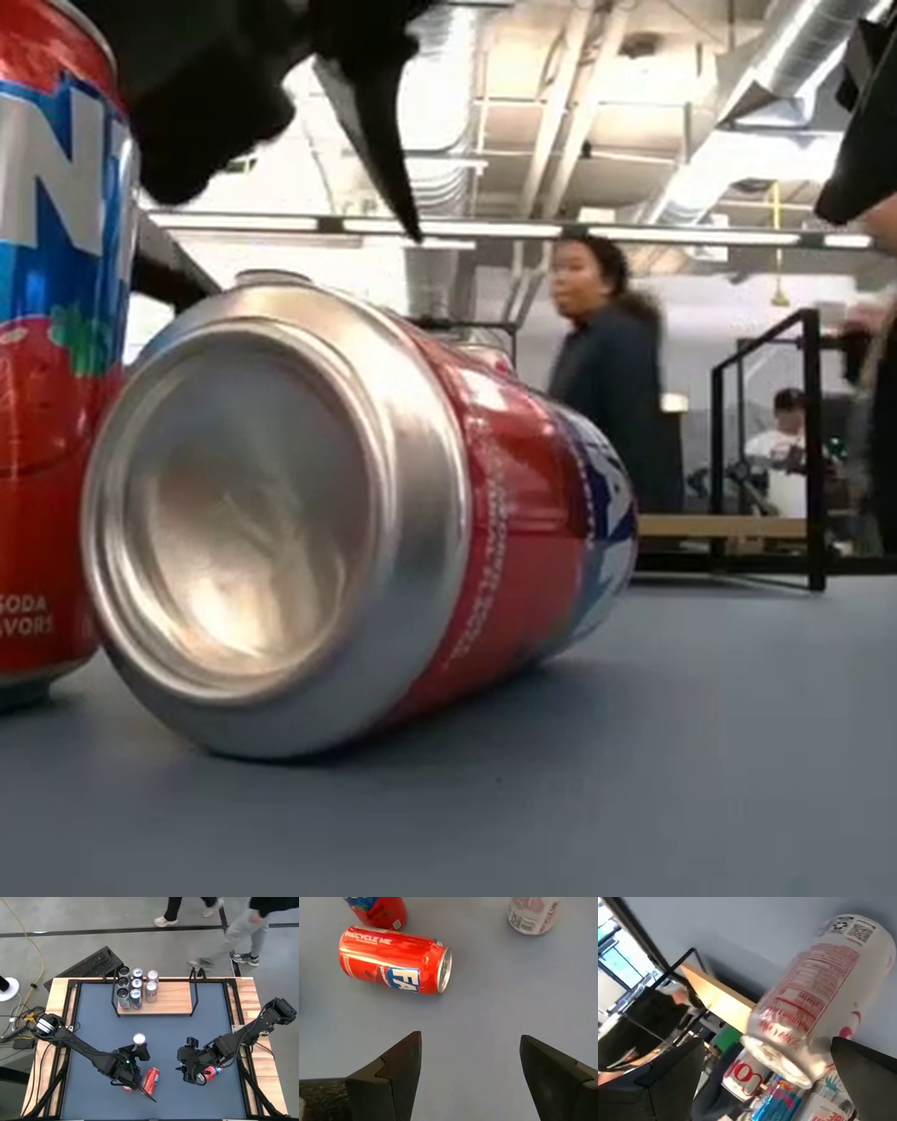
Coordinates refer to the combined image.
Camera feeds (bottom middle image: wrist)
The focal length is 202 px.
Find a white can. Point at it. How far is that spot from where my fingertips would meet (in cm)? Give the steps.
Where the fingertips would meet: pixel (473, 1044), depth ≈ 10.9 cm
White can: pixel (533, 915), depth ≈ 24.8 cm
Ahead = object depth - fingertip depth = 24.8 - 10.9 = 13.9 cm
Right of the fingertips ≈ 8.9 cm
Down from the fingertips ≈ -13.6 cm
Distance = √(ahead² + right² + down²) = √(13.9² + 8.9² + (-13.6)²) = 21.4 cm
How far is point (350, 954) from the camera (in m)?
0.223
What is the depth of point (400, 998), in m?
0.273
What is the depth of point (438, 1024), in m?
0.257
